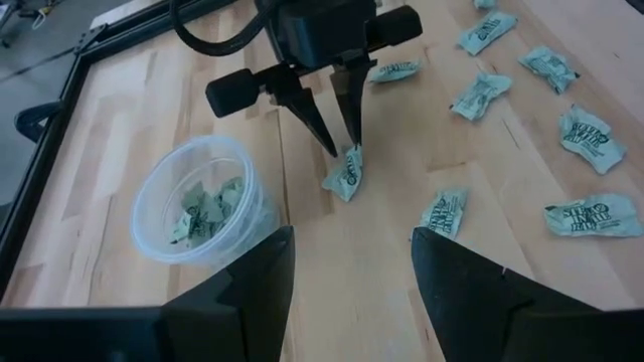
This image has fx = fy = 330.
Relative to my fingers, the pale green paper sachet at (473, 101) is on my right.
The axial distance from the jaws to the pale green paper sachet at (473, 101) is 0.212 m.
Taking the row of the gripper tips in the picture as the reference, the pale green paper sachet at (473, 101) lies above it.
